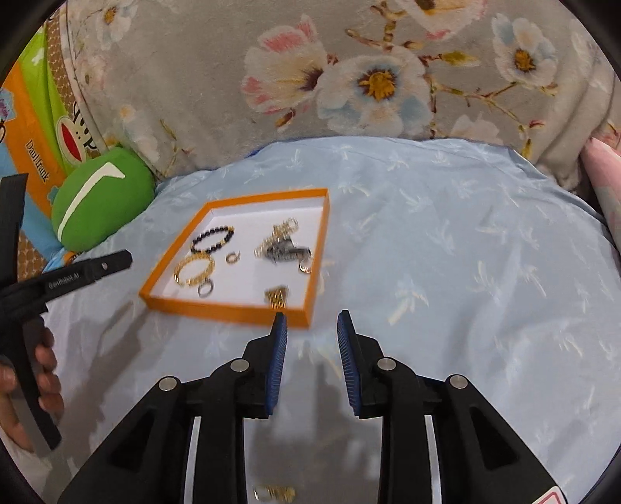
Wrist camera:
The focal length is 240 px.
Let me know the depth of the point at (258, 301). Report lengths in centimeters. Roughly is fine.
Maybe 24 cm.
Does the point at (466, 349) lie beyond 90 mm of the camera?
Yep
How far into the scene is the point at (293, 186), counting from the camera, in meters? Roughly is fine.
Depth: 0.39 m.
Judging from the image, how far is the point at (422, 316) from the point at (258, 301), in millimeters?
Somewhere around 162 mm.
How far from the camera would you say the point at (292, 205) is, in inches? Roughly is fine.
It's roughly 14 in from the lens.
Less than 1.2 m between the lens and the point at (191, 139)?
Yep
